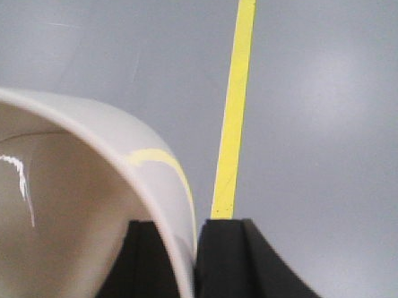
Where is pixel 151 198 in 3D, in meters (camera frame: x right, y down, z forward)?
(-0.010, 0.011, 0.096)

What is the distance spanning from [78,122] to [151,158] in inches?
1.10

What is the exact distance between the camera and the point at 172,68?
142.2 centimetres

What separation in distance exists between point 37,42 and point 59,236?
1463mm

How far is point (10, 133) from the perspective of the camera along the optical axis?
0.17 m

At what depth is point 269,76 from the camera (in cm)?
139.2

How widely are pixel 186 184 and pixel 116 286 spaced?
68 millimetres

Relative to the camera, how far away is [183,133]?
50.67 inches

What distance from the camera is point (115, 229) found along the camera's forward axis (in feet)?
0.60

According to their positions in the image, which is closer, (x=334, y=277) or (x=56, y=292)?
(x=56, y=292)

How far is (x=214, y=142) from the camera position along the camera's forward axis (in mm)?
1268

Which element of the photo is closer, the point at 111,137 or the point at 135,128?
the point at 111,137

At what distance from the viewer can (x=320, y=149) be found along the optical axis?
1.24 m

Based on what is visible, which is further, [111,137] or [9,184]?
[9,184]

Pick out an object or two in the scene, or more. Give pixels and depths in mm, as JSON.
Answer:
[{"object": "white bin", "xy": [38, 227], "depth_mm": 186}]

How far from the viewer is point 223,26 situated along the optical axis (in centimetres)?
151.5

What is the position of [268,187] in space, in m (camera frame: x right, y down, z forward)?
(0.172, 0.095, 1.104)

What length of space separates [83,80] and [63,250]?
1286 mm
